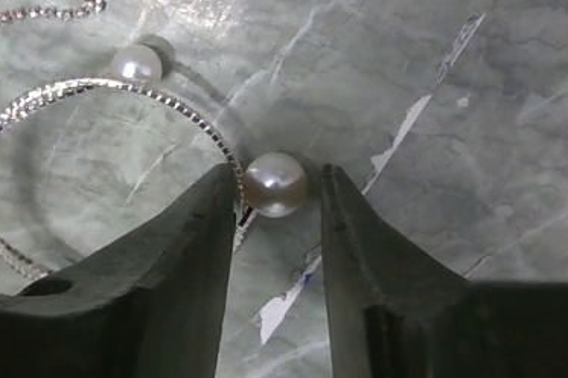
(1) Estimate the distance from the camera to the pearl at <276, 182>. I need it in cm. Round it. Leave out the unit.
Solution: 14
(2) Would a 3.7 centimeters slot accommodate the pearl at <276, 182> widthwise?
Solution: Yes.
